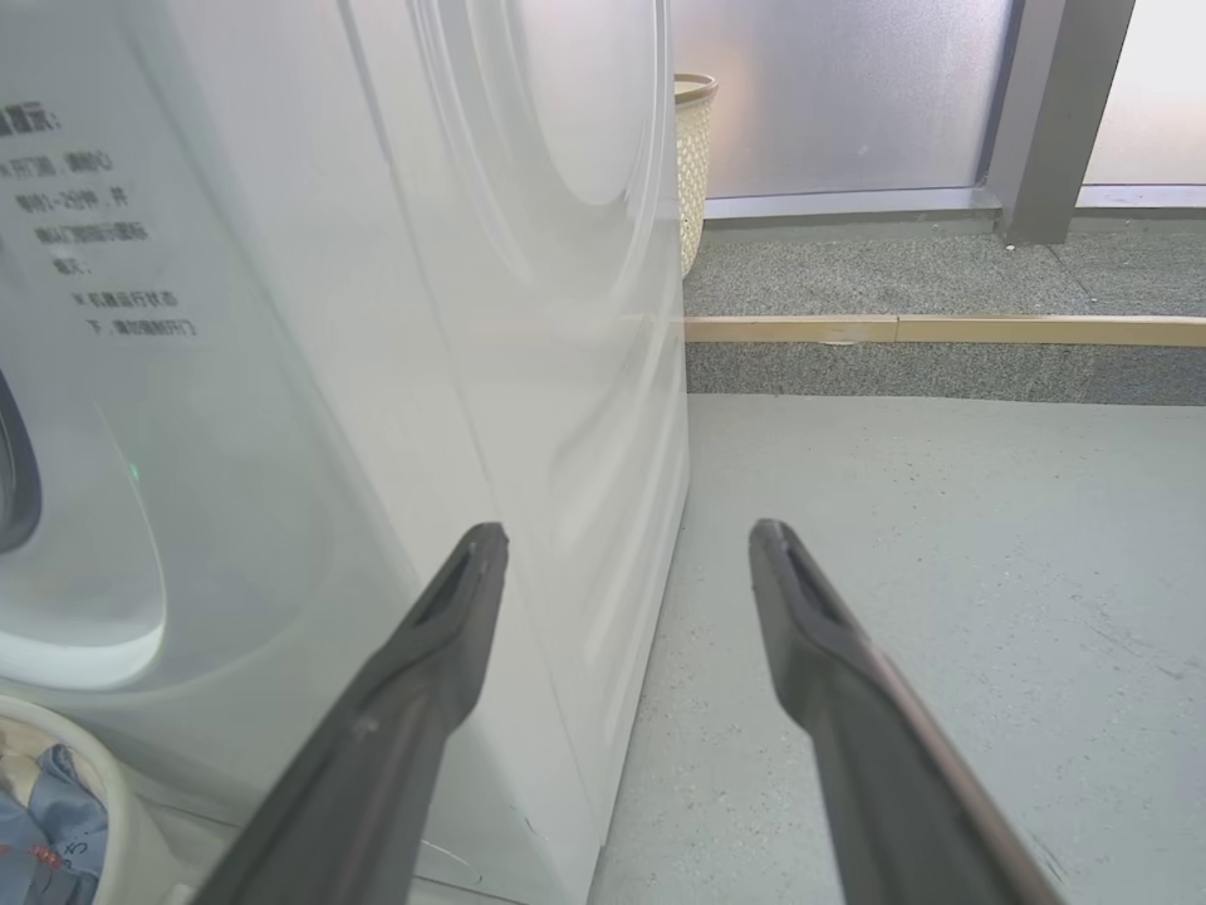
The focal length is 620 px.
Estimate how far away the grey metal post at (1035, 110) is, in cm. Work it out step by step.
True span ≈ 13.0 cm
Opposite edges: (1001, 101), (1097, 128)
Apparent span = √((1097 - 1001)² + (128 - 101)²) = 100 px
Distance = focal length × true span / apparent span = 620 × 13.0 / 100 = 80.6 cm
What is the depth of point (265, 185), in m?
0.116
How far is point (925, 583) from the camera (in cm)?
58.5
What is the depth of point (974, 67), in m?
0.861
